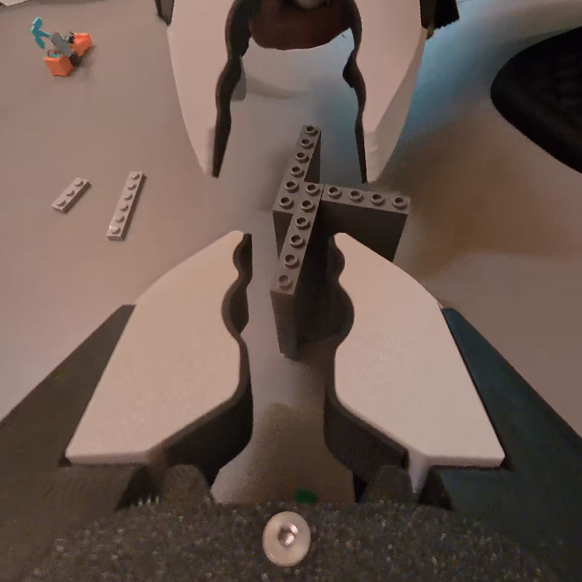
Tell me the distance between the camera and the dark grey brick wall assembly @ (363, 212). Use m. Number only. Answer: 0.141
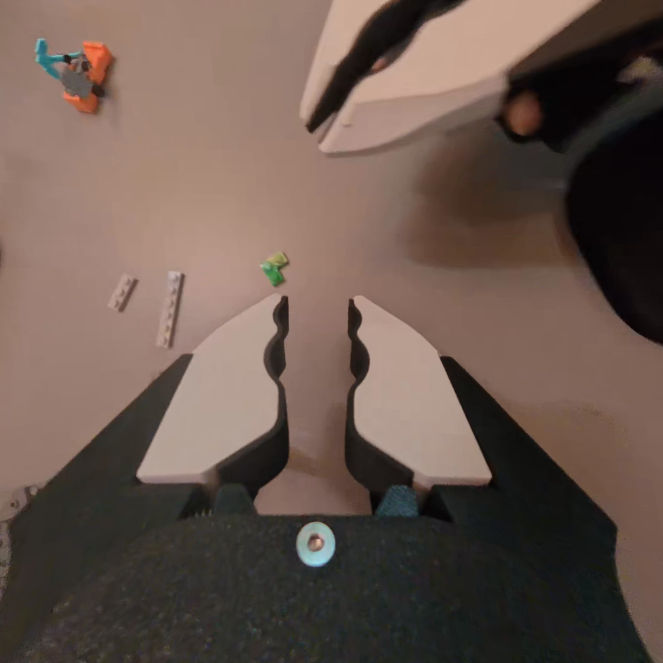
Tell me the distance between the camera and the long plate @ (170, 309). Use m. Number only. Answer: 0.200
